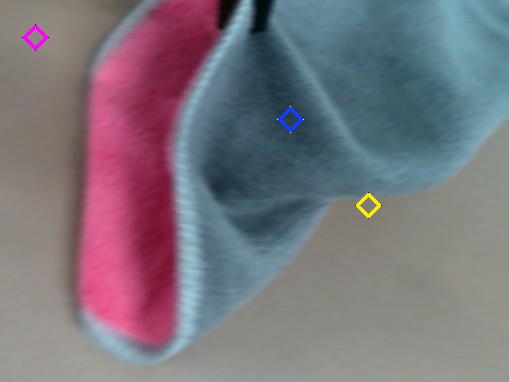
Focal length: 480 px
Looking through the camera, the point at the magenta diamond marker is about 147 millimeters away.
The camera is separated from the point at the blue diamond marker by 158 millimeters.
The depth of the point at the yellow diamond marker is 199 millimeters.
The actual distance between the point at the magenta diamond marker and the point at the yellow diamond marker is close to 138 millimeters.
